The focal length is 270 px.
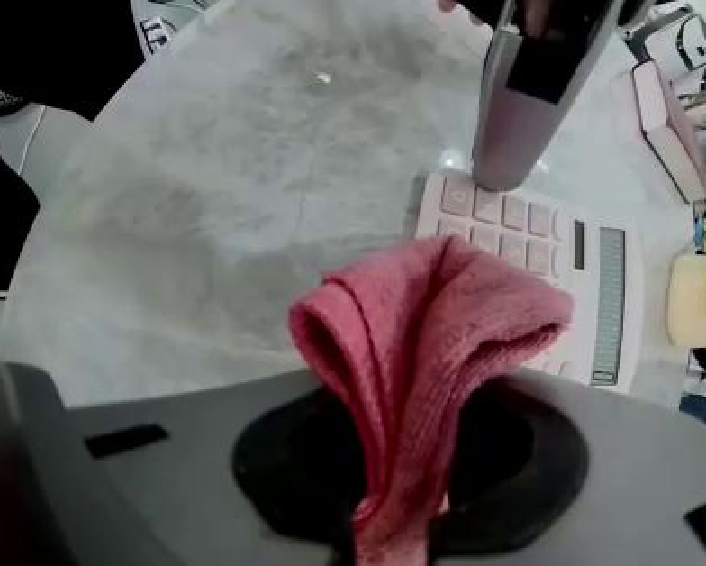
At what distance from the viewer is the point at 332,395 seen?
0.086 m

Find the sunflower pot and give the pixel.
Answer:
[692,309]

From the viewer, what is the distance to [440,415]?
0.252 ft

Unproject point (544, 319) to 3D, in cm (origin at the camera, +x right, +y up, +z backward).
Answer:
(5.5, -1.4, -6.9)

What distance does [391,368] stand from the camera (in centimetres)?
8.3

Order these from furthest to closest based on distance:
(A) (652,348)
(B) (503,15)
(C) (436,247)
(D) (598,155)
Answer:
1. (A) (652,348)
2. (D) (598,155)
3. (C) (436,247)
4. (B) (503,15)

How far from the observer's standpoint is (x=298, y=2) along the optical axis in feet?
0.363

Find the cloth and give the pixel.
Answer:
[424,363]

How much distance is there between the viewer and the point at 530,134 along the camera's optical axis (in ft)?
0.244

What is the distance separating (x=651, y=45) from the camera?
1.099m

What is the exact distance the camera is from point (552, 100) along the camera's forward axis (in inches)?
2.32

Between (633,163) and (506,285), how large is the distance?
31.5cm

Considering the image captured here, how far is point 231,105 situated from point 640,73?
21.45 inches

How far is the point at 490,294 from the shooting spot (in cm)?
8.1

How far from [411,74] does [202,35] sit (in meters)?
0.121

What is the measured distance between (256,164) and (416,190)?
7.9 centimetres

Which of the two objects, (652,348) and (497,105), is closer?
(497,105)

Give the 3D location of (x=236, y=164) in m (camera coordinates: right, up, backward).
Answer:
(-0.054, 0.050, -0.114)

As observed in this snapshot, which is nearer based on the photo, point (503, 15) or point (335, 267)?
point (503, 15)
